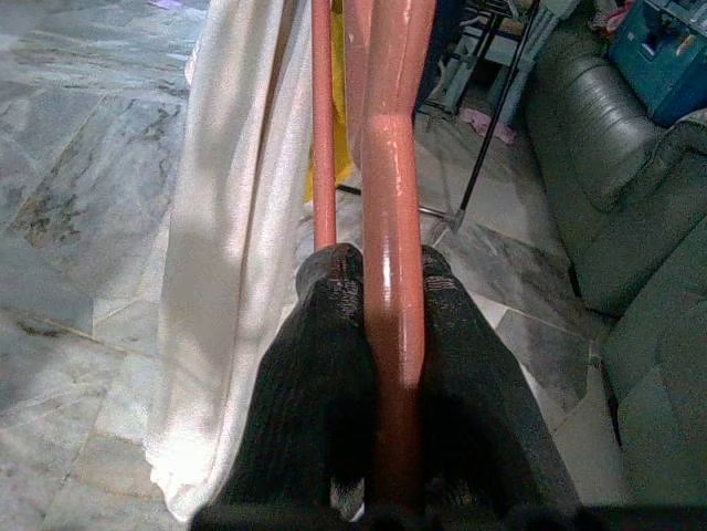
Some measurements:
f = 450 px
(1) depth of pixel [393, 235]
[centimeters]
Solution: About 6.6 centimeters from the camera.
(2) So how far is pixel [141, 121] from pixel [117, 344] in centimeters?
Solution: I get 80.3 centimeters.
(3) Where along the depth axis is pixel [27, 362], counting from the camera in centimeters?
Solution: I'd estimate 79.8 centimeters.
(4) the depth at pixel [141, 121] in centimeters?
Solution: Depth: 136.4 centimeters.
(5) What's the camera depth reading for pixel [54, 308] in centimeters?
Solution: Looks like 88.0 centimeters.
